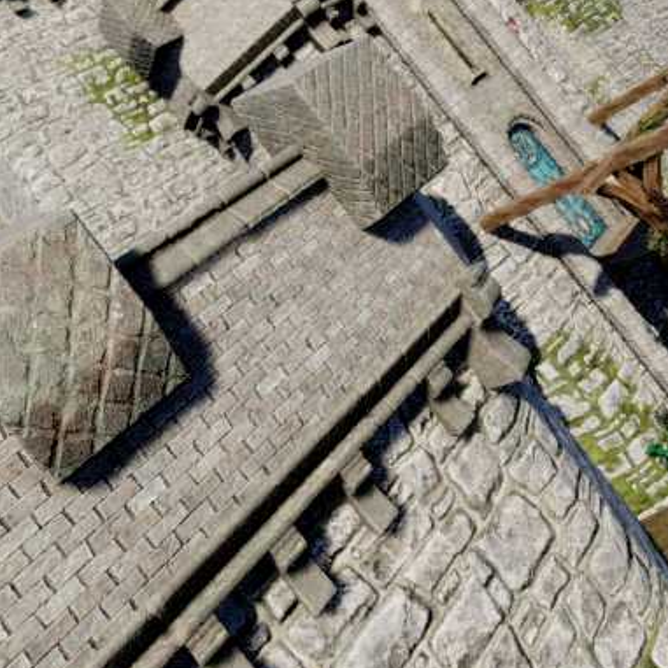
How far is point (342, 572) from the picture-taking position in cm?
625

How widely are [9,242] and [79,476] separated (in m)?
2.03

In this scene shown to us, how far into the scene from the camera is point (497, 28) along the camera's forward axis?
47.3 ft

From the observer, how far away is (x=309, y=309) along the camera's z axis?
599cm

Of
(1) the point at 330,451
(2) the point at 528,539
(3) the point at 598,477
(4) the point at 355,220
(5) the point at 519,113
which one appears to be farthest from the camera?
(5) the point at 519,113

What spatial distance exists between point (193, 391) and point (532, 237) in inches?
443

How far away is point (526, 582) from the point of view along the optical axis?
7.26 m

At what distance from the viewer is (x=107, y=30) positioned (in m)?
12.4

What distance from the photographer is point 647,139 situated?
9779 millimetres

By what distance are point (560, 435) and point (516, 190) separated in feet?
23.2

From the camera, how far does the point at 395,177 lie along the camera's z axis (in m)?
6.20

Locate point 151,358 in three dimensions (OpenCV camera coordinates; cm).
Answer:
(-158, 19, 477)

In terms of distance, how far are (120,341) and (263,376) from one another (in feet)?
5.10

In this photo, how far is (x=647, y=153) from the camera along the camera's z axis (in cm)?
995

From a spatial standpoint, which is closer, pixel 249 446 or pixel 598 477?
pixel 249 446

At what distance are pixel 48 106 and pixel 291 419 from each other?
11463 millimetres

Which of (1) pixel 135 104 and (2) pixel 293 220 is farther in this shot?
(1) pixel 135 104

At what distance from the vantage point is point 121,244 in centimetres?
1288

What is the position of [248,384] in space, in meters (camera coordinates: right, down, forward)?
(-0.86, 0.46, 5.55)

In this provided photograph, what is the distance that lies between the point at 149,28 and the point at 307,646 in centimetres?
1234

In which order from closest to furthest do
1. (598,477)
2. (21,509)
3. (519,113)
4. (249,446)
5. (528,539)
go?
(21,509) < (249,446) < (528,539) < (598,477) < (519,113)

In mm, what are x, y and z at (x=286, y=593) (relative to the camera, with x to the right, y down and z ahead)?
(-506, 2462, 5940)
